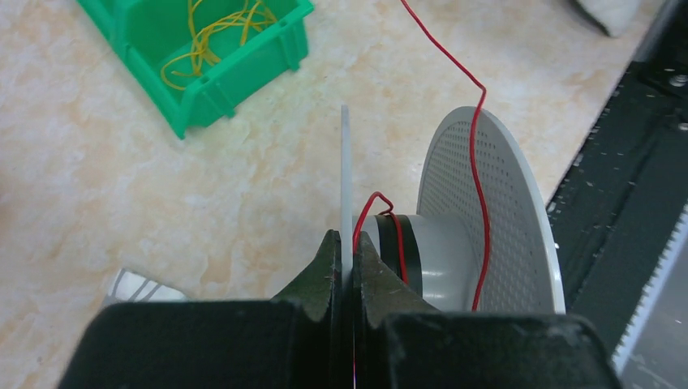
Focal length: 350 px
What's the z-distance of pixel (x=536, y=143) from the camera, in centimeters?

Close to 38.1cm.

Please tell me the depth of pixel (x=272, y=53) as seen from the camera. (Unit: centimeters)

Roughly 35.5cm.

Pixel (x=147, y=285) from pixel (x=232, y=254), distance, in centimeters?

Straight line: 8.5cm.

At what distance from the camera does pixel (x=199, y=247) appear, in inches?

About 14.0in from the camera.

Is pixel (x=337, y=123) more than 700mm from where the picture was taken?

No.

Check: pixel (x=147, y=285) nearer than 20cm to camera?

No.

